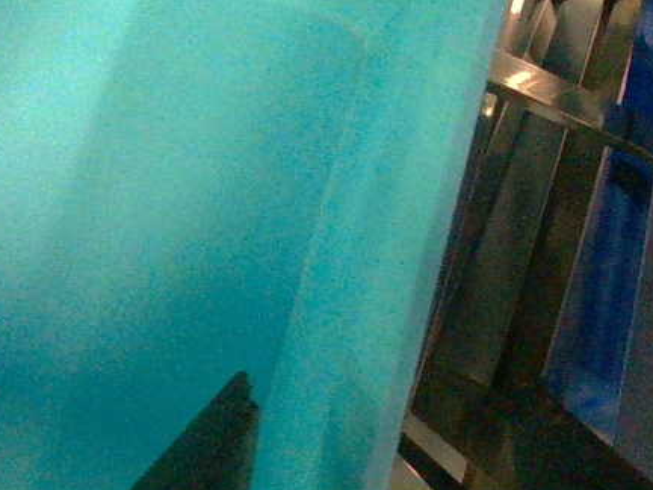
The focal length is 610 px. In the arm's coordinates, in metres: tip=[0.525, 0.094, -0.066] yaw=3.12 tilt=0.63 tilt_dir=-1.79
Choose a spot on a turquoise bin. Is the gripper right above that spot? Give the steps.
Turquoise bin: at (156, 115)
Spot straight below the gripper: (386, 388)
Error right in the picture ≈ -0.051 m
Error up in the picture ≈ 0.068 m
Picture right, in the arm's axes = (cos(yaw), sin(yaw)) = (cos(3.12), sin(3.12)) = (-1.000, 0.022)
Picture up, in the arm's axes = (-sin(yaw), cos(yaw)) = (-0.022, -1.000)
Move = error right × picture right + error up × picture up = -0.051 × (-1.000, 0.022) + 0.068 × (-0.022, -1.000) = (0.050, -0.069) m
Target = tip + move = (0.525, 0.094) + (0.050, -0.069) = (0.575, 0.025) m
Distance to move = √(0.050² + (-0.069)²) = 0.085 m
Lined up (within 0.02 m)? 0.085 ≥ 0.02, so no
